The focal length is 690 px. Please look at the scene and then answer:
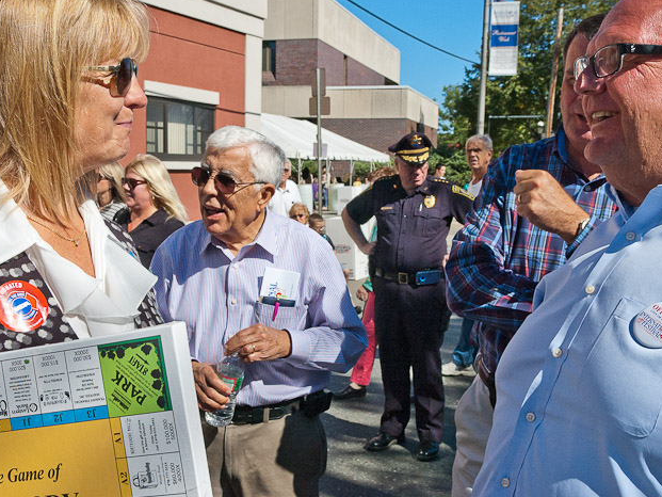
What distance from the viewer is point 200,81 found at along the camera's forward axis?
438 inches

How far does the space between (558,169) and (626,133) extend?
1.10 meters

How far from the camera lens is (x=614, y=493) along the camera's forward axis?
49.8 inches

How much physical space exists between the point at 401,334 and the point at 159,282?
2693mm

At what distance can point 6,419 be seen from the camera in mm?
1167

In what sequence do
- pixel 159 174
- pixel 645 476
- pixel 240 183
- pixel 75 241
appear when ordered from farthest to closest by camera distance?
1. pixel 159 174
2. pixel 240 183
3. pixel 75 241
4. pixel 645 476

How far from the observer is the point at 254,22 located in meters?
12.1

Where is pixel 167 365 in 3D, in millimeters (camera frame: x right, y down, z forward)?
(-273, 195, 1142)

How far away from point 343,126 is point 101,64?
44073 millimetres

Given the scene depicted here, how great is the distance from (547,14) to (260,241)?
40196 mm

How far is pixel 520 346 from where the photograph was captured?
161 cm

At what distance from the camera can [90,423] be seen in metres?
1.16

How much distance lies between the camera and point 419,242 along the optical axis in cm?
532

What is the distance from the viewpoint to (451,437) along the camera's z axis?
5.30 metres

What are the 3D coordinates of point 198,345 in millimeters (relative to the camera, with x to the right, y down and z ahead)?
(-536, 390, 2768)

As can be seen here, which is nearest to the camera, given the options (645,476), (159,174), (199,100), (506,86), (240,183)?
(645,476)

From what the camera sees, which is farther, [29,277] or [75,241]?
[75,241]

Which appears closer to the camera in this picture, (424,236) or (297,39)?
(424,236)

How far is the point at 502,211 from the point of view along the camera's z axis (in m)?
2.54

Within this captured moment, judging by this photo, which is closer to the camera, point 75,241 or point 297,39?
point 75,241

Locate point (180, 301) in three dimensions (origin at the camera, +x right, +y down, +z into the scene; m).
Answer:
(-0.63, 0.22, 2.85)

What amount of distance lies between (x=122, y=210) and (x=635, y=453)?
3991 mm

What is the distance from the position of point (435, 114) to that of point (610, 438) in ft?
179
